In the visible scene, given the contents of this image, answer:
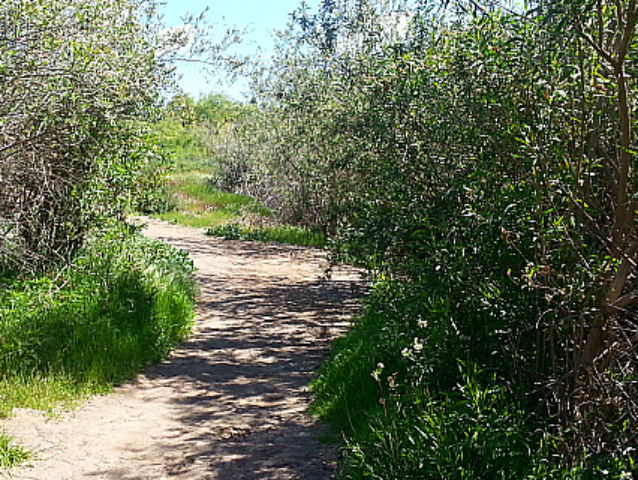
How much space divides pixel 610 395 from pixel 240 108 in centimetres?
2942

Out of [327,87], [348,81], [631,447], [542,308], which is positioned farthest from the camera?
[327,87]

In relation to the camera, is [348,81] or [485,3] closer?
[485,3]

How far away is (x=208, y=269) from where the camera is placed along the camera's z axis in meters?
16.5

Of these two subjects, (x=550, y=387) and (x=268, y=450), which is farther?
(x=268, y=450)

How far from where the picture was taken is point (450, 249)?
6344 mm

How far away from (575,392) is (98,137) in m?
6.58

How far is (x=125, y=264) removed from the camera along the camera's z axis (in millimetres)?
10916

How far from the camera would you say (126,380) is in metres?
8.85

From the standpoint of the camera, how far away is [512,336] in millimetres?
5791

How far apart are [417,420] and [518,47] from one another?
2.22m

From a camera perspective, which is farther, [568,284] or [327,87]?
[327,87]

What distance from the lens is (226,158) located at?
33.5 meters

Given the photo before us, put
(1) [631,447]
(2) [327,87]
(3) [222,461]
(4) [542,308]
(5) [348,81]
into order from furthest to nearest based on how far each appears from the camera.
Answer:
(2) [327,87], (5) [348,81], (3) [222,461], (4) [542,308], (1) [631,447]

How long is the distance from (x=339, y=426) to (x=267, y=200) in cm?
1795

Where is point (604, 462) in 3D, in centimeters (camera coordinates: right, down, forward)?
(144, 113, 474)

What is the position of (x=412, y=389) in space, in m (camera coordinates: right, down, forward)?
(0.62, 1.00, 6.19)

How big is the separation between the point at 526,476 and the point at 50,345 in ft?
16.7

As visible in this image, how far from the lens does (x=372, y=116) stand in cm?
838

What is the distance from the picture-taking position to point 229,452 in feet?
22.3

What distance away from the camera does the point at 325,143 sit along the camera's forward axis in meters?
14.3

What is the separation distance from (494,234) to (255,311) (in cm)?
768

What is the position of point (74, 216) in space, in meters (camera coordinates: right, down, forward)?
(-2.80, -0.27, 10.38)
